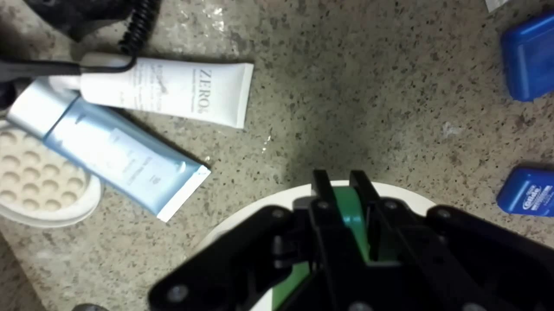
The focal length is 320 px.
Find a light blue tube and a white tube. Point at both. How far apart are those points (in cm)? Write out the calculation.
Light blue tube: at (93, 136), depth ≈ 20.2 cm
White tube: at (197, 91), depth ≈ 19.3 cm
Gap across the image ≈ 7.4 cm
Depth gap = 20.2 − 19.3 = 0.9 cm
Straight-line distance = √(gap across the image² + depth gap²) = √(7.4² + 0.9²) = 7.5 cm
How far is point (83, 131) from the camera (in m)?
0.20
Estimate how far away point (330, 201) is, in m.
0.13
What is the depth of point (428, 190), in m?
0.27
